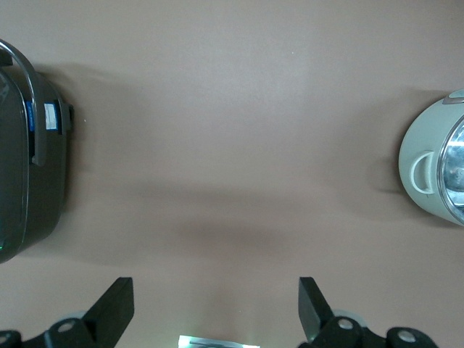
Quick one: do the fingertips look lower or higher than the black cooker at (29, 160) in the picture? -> lower
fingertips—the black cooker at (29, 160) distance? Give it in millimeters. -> 435
